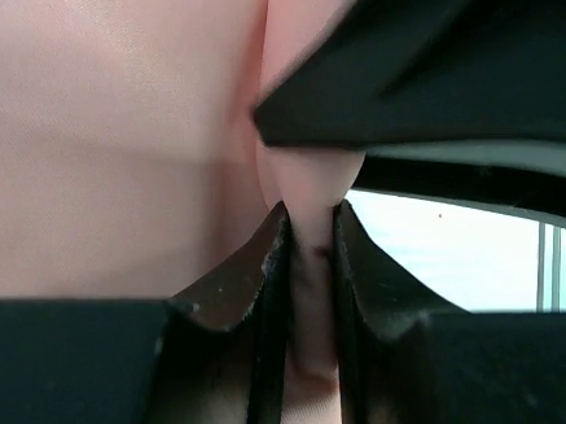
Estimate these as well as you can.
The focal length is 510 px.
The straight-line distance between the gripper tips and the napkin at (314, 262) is 21 mm.
